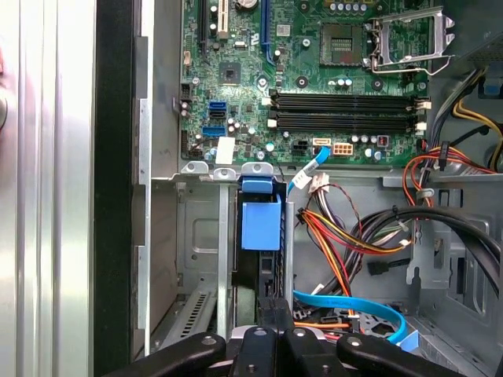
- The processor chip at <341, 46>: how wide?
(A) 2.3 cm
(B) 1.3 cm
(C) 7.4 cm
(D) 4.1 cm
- D
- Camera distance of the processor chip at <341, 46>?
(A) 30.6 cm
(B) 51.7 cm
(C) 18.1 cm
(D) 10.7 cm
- A
